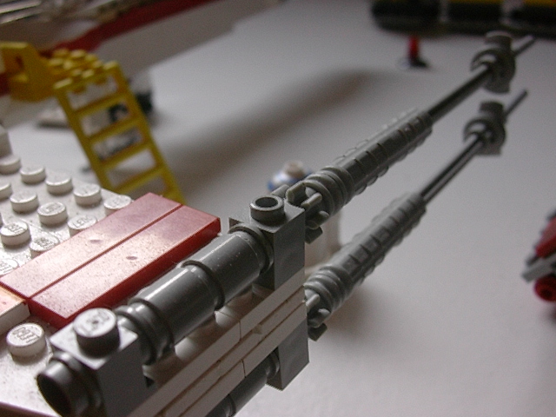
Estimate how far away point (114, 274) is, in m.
0.110
